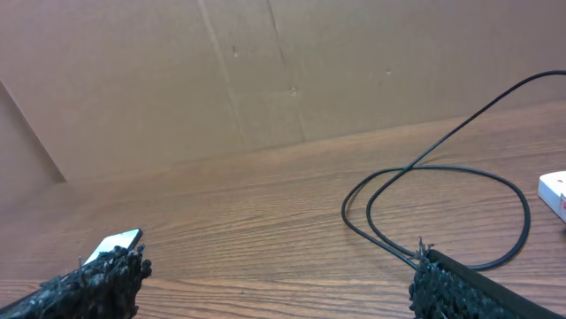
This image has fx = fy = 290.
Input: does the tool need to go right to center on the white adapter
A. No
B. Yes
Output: B. Yes
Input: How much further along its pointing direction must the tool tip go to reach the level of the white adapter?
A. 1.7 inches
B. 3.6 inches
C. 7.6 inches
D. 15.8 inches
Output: C. 7.6 inches
